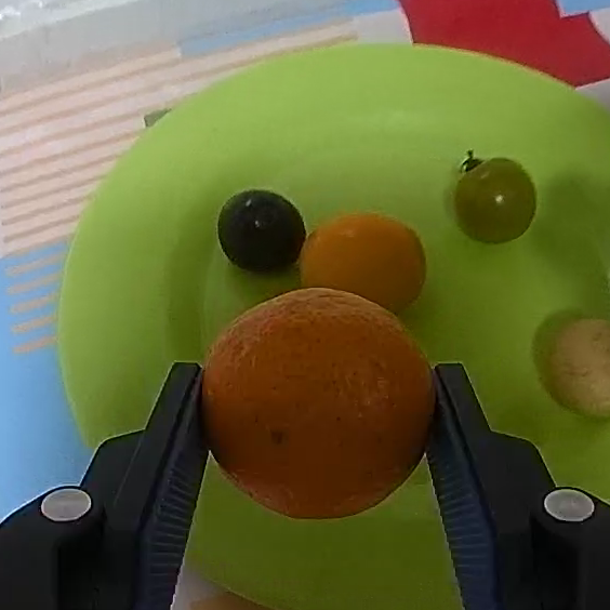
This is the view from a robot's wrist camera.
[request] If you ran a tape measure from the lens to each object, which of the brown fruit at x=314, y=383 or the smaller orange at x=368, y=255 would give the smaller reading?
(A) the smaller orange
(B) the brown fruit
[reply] B
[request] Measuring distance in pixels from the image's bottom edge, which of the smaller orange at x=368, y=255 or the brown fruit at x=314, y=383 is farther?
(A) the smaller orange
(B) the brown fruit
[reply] A
